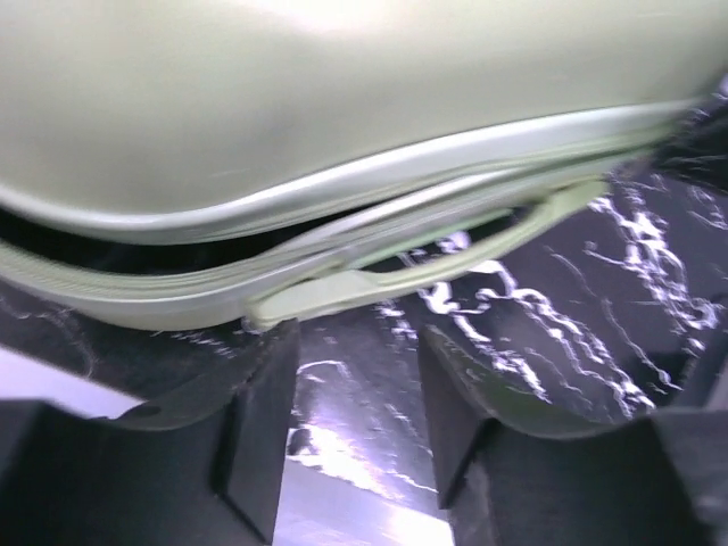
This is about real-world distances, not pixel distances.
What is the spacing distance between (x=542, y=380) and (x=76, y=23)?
0.995ft

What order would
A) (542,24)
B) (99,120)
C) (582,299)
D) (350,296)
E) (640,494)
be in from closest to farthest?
(640,494), (99,120), (542,24), (350,296), (582,299)

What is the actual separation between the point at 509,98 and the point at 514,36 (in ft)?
0.07

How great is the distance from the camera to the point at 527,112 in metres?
0.16

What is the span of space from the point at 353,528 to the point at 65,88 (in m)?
0.23

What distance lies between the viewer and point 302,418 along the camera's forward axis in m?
0.25

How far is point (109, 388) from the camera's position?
0.23 m

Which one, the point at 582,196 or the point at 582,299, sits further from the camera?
the point at 582,299

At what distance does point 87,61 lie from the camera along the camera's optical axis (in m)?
0.10

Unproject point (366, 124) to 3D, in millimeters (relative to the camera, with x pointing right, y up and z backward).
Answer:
(0, 46, -135)

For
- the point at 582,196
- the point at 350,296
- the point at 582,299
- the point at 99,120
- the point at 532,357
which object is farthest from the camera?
the point at 582,299

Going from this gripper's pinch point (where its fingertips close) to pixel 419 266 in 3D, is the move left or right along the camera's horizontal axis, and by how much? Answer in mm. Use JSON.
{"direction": "right", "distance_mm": 27}

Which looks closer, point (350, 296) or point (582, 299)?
point (350, 296)

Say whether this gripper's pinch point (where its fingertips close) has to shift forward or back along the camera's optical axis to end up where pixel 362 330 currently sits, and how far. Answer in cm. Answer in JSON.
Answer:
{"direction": "forward", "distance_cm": 12.6}

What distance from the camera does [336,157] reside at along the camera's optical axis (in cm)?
14.0

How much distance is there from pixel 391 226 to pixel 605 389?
0.23m

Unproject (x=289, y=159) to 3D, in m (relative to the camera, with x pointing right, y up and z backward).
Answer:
(-0.023, 0.035, -0.132)

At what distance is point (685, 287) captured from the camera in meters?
0.37

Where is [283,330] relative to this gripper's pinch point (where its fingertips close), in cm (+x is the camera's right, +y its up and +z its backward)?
(-2.2, 0.3, 1.7)

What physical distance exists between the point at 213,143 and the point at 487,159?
101 mm

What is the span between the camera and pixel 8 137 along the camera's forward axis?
0.11 meters

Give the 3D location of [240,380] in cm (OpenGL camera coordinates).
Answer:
(-2.6, -2.1, -9.2)

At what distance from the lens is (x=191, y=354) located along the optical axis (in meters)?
0.24

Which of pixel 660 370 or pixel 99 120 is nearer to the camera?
pixel 99 120

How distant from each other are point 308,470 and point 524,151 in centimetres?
19.3

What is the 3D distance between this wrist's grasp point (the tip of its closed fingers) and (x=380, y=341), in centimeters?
13.0

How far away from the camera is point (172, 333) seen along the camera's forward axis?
0.795 feet
